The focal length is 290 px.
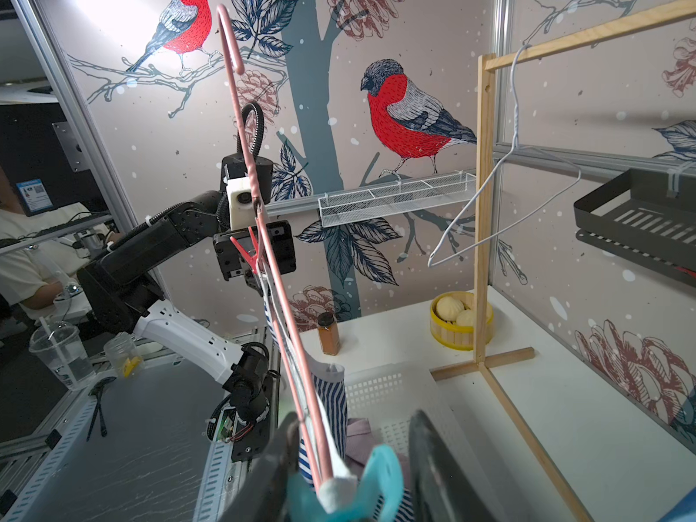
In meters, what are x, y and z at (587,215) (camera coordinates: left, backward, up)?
(-0.385, -0.463, 0.068)

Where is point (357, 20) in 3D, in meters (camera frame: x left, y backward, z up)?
(-0.023, -0.700, 0.542)

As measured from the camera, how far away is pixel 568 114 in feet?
2.094

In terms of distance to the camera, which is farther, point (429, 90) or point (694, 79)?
point (429, 90)

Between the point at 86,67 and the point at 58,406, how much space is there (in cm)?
78.9

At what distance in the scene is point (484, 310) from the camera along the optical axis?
636 millimetres

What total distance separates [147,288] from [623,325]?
978 millimetres

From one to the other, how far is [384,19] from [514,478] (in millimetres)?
938

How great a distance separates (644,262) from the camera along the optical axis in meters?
0.404

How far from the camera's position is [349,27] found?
703 millimetres

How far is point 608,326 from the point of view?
0.648 meters

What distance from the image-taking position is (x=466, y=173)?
86.1cm

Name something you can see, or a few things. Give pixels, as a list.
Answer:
- teal clothespin [384, 474]

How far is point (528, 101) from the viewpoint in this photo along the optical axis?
2.384ft

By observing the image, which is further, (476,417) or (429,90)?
(429,90)

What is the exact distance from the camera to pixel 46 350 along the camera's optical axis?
2.575 feet

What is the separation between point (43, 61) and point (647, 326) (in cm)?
132.6
